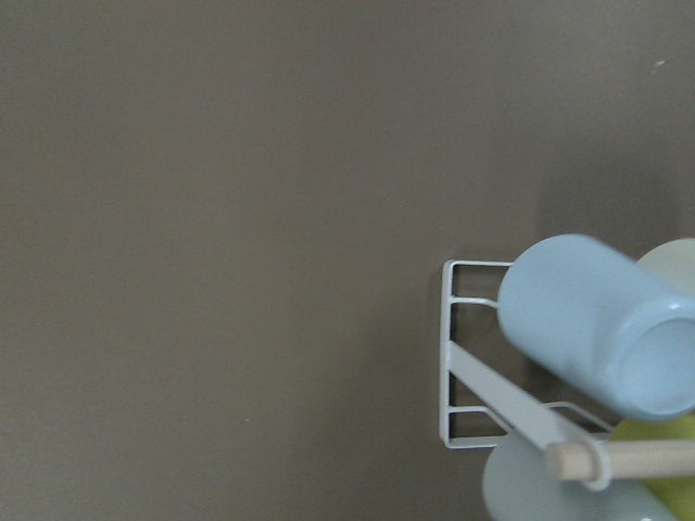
(1) How much extra distance from the camera does point (13, 176) have compared with point (656, 371)? (in cm)
Solution: 11.0
(2) How far is point (367, 433) from where the picture was taken? (in cm)
Solution: 35.1
(3) i need the depth for point (363, 329)
(in cm)
Solution: 34.6
(4) Find the real distance, not the image one, between point (367, 433) and point (363, 329). (in cm)
Solution: 7.4
